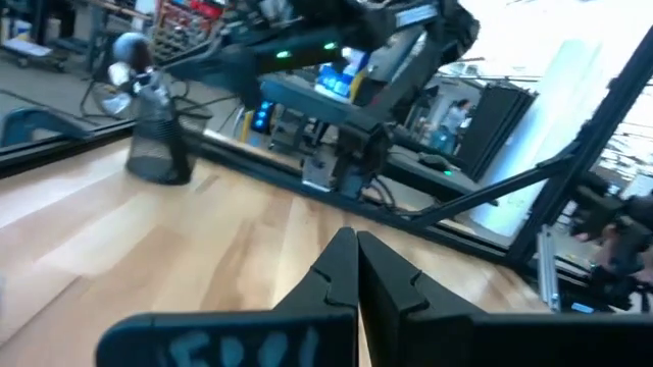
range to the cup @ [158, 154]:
41cm
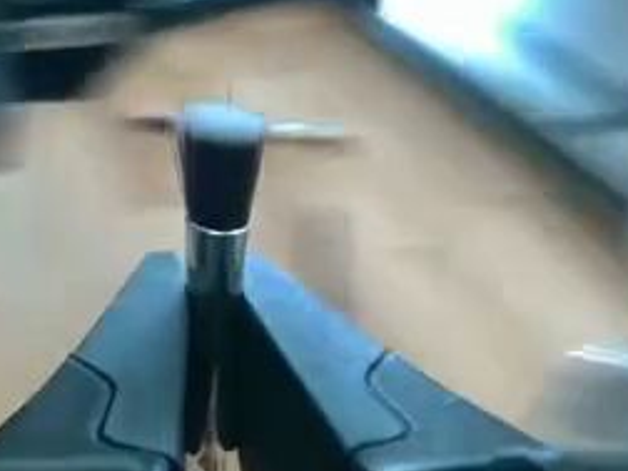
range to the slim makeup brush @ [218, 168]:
9cm
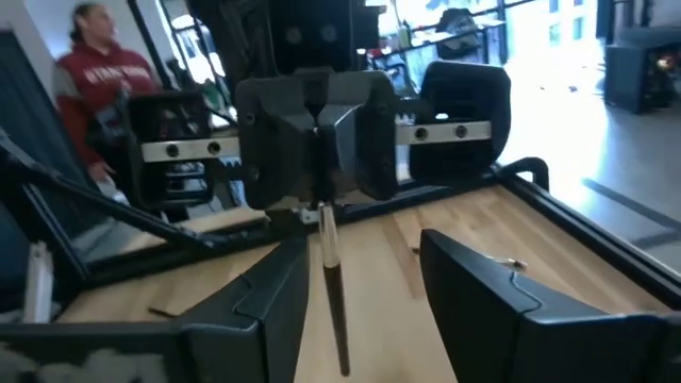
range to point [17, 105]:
269cm
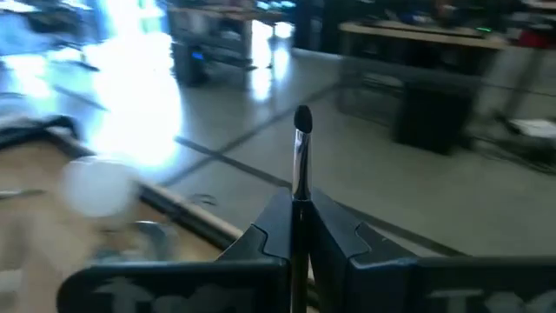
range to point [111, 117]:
260cm
